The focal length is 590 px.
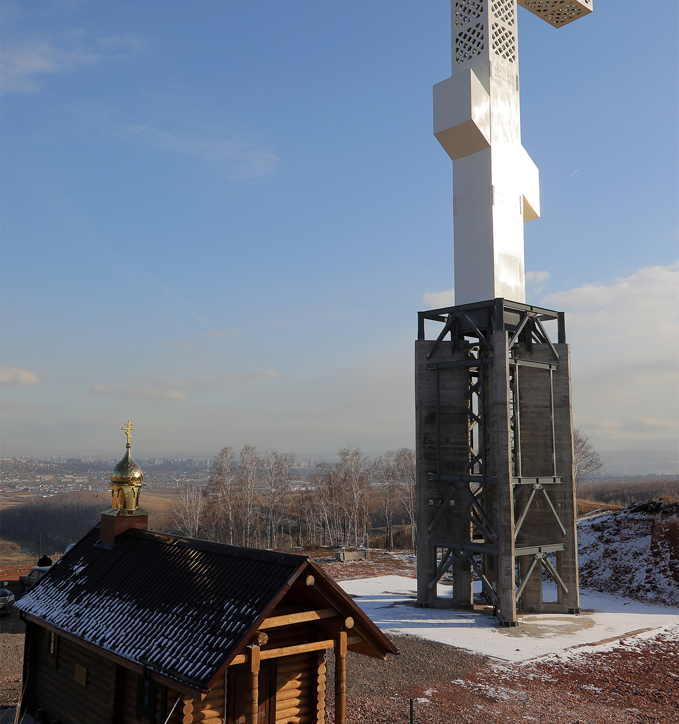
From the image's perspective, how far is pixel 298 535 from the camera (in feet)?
131

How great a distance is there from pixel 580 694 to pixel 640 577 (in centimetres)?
1294

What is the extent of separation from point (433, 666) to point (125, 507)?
7747 mm

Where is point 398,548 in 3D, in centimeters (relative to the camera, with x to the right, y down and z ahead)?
(415, 1308, 4131)

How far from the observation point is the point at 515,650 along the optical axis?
48.0 ft

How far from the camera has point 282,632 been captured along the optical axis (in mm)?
8172

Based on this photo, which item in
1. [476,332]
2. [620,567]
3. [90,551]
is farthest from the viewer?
[620,567]

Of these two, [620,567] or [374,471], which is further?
[374,471]

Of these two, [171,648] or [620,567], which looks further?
[620,567]

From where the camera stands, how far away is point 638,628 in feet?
55.5

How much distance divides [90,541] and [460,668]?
28.1 ft

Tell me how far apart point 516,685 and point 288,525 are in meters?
47.0

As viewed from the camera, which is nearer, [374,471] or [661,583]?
[661,583]

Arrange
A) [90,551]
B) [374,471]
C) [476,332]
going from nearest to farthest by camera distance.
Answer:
[90,551], [476,332], [374,471]

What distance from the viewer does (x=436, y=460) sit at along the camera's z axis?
64.5 ft

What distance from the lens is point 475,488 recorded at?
42.0 meters

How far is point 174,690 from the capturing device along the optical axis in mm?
7379

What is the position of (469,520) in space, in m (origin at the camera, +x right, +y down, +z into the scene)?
(4.21, 5.14, 19.11)

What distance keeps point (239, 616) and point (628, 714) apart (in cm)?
830

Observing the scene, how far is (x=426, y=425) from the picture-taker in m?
19.8

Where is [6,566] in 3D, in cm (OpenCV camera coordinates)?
(-1768, 1083, 3120)

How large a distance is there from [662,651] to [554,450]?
6.35 m

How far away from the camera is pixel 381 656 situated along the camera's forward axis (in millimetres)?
8297
